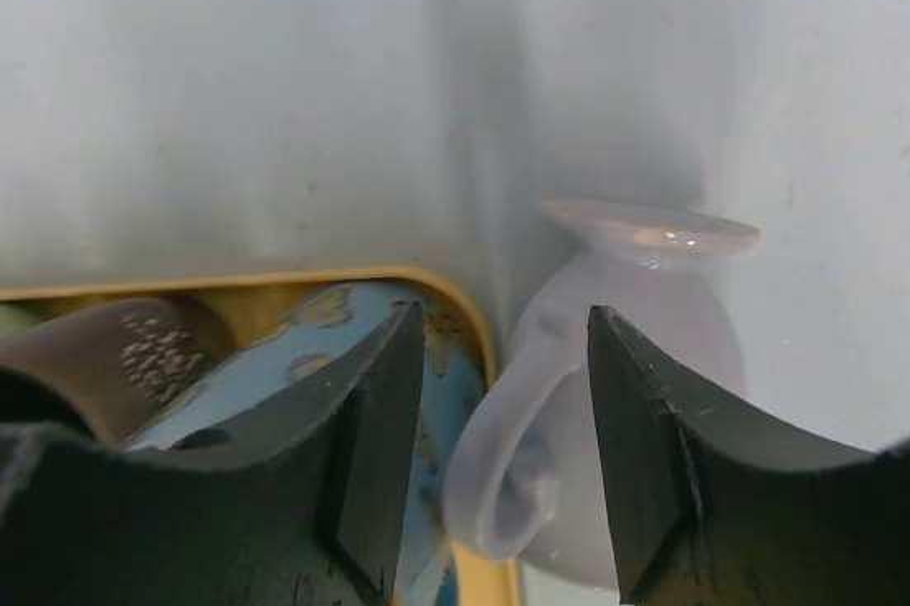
Is the gripper lined up with the light blue mug to within 5 cm?
Answer:
No.
how much distance between gripper fingers and the handle
I need it in centimetres. Number only.
Answer:
4.5
What's the distance from my viewpoint to the light blue mug? I need it in centimetres. Number only.
Answer:
18.6
